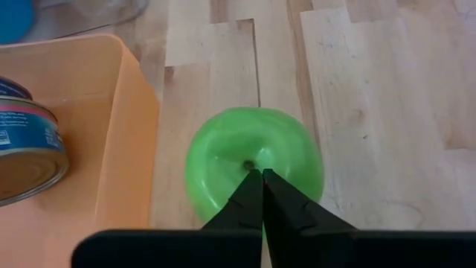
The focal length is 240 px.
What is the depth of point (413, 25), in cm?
20.9
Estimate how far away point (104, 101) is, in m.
0.221
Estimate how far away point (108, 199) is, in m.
0.131
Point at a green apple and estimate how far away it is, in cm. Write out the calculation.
Location: (251, 138)
Endpoints: (185, 171), (316, 146)
Span in the image = sqrt((316 - 185)^2 + (171 - 146)^2) = 133 px
Actual span: about 7.1 cm
Depth = focal length * actual span / span in the image = 240 * 7.1 / 133 = 12.8 cm
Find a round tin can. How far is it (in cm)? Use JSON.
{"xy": [33, 158], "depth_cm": 16.2}
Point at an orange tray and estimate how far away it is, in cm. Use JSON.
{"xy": [78, 71], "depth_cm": 19.4}
